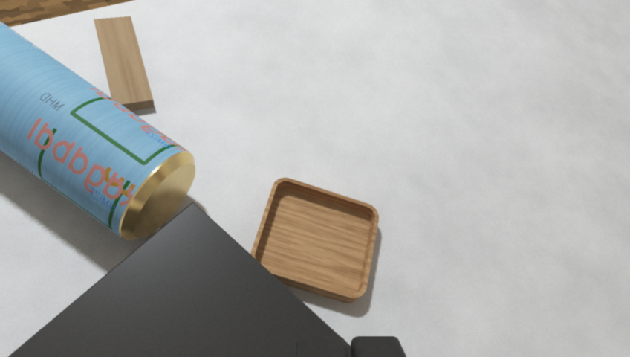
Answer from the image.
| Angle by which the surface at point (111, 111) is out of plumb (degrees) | 62 |
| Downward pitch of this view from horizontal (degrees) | 58 |
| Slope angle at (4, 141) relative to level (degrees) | 71 |
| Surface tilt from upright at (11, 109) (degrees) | 57 |
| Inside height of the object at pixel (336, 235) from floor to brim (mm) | 9 |
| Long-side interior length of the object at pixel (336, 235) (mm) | 61 |
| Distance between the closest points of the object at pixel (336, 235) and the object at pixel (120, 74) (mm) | 90 |
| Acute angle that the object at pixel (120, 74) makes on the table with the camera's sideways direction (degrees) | 69 |
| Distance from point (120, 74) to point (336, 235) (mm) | 163 |
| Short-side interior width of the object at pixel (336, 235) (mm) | 54 |
